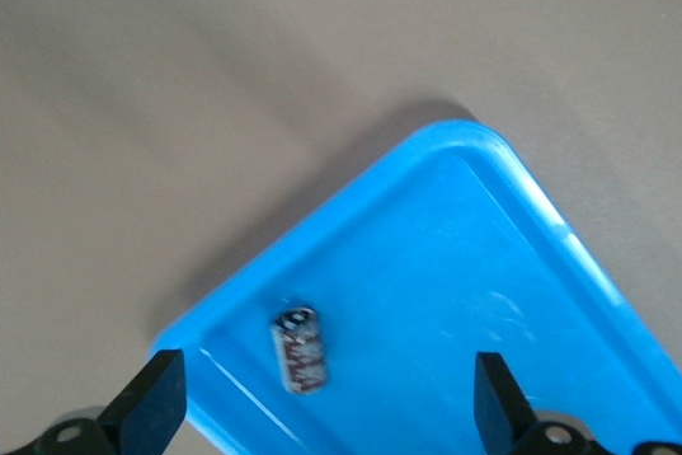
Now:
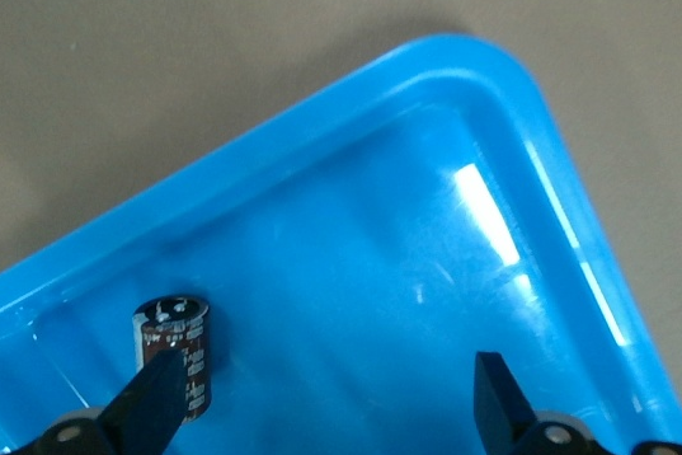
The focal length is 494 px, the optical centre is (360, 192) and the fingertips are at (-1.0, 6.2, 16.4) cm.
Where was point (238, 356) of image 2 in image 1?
[342, 342]
